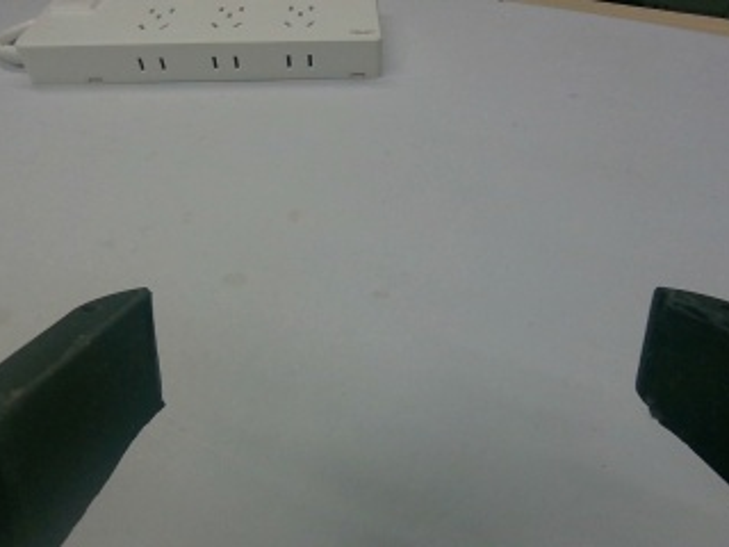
Prompt: What's the depth to the spot at column 367, row 135, in inches? Leave out the unit.
Response: 10.4

Prompt: I'm wondering how far the strip at column 203, row 42 is from the spot at column 511, row 395. Answer in inches. Leave out the unit.
Response: 9.9

Prompt: depth of the spot at column 568, row 192
Answer in inches. Leave out the unit.
Response: 9.3

Prompt: how far away is the strip at column 203, row 42 from the camera in this shot
Answer in inches. Leave out the unit.
Response: 11.1

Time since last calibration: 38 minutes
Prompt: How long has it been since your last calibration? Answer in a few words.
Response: 38 minutes

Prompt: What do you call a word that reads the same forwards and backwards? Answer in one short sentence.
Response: It is called a palindrome.

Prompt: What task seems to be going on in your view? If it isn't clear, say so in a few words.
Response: Unclear; nothing is being handled

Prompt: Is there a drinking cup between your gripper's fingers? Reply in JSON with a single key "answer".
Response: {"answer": "no"}

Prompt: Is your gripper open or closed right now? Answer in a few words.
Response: It is open

